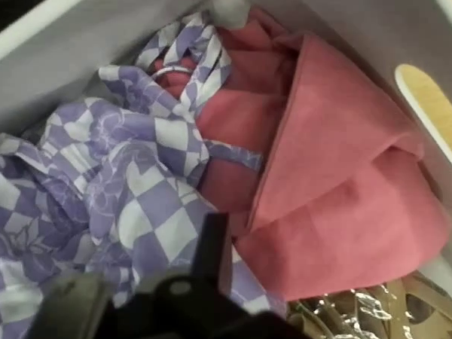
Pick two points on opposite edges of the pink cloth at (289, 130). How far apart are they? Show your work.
Physical size ~ 16.2 cm
Edges: (224, 29), (385, 280)
Size in the image = sqrt((385 - 224)**2 + (280 - 29)**2) = 298 px
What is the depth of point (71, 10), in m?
0.17
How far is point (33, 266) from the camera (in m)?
0.20
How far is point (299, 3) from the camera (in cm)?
27.2
